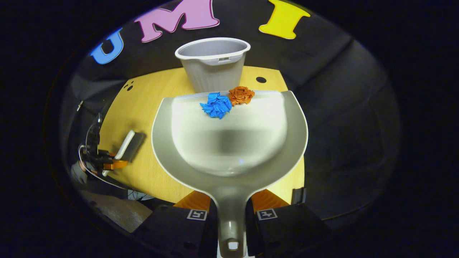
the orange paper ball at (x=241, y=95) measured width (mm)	44
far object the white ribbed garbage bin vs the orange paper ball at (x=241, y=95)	white ribbed garbage bin
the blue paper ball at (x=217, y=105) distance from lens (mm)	174
